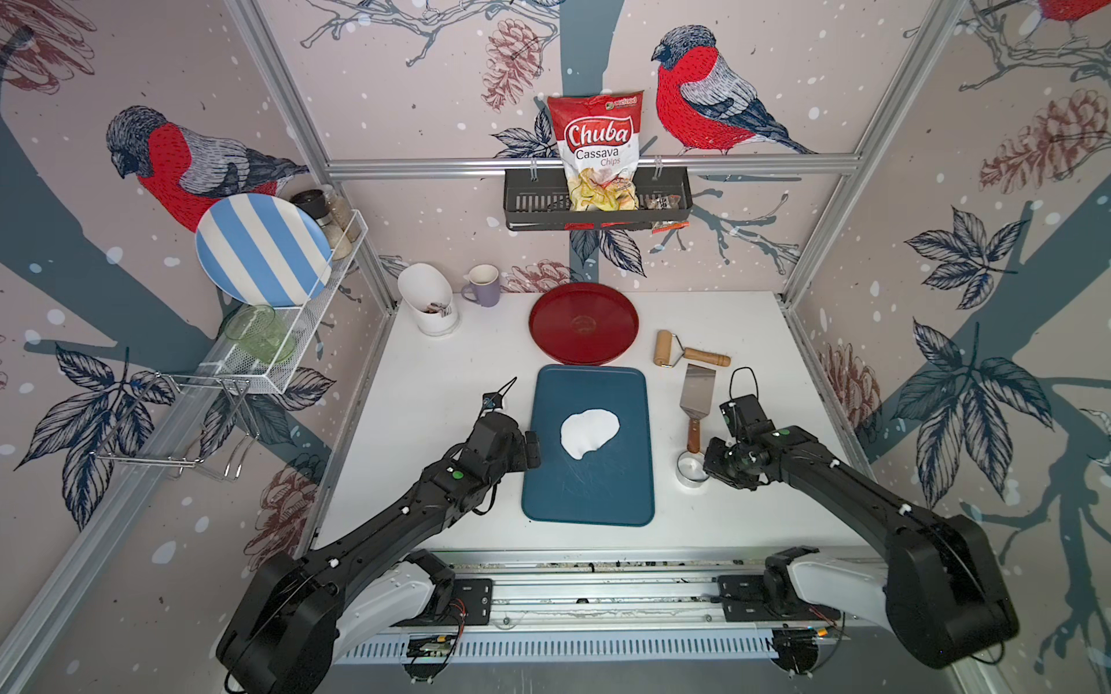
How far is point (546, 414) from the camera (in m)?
0.98
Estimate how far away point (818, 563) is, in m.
0.61
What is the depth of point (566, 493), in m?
0.87
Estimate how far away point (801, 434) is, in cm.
63.2
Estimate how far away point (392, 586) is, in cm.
57.8
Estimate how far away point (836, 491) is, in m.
0.52
